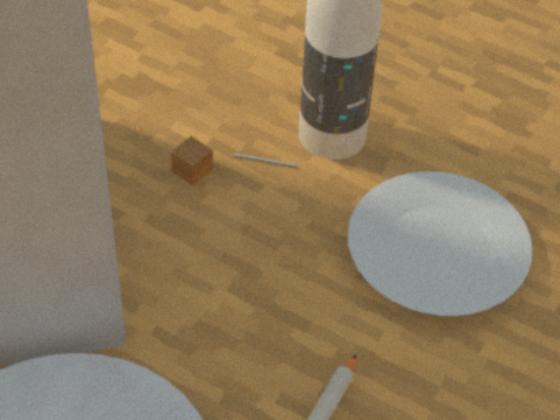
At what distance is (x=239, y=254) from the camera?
1235 millimetres

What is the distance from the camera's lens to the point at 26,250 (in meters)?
1.022

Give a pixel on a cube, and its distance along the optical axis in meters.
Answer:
[192,160], 1.275 meters

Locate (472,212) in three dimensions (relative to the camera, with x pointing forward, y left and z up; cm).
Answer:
(127.3, -20.5, -0.2)

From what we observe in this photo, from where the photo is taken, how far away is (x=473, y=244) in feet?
4.093

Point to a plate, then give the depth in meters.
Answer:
(439, 243), 1.247 meters

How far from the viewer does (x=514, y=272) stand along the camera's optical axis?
121.4 centimetres

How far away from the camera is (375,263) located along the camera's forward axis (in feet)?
3.995

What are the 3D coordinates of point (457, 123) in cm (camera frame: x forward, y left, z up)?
(136.9, -20.3, 9.9)

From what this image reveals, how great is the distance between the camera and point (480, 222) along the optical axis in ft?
4.153

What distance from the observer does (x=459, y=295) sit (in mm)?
1197

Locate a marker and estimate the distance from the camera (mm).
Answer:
(320, 415), 1095 mm

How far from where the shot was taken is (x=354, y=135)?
1.306 metres
